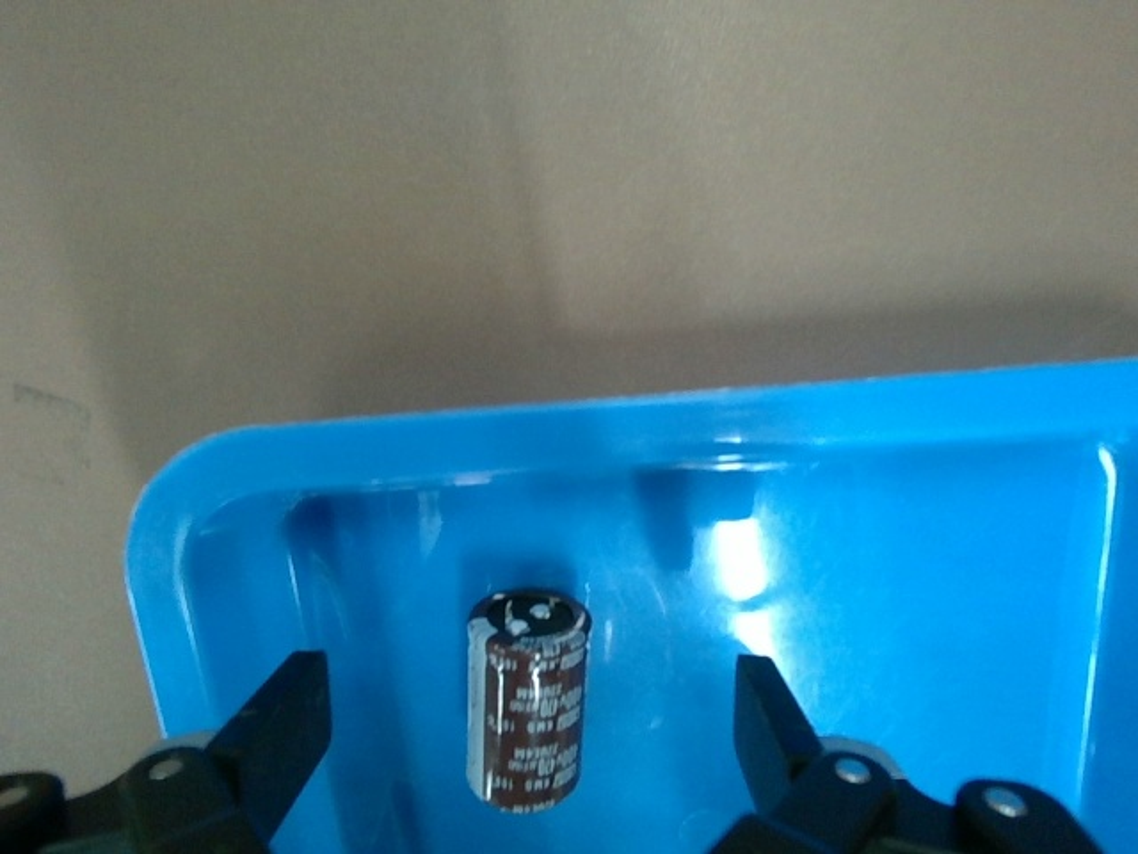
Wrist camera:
the capacitor real width: 2.8cm
the capacitor maximum length: 5.3cm
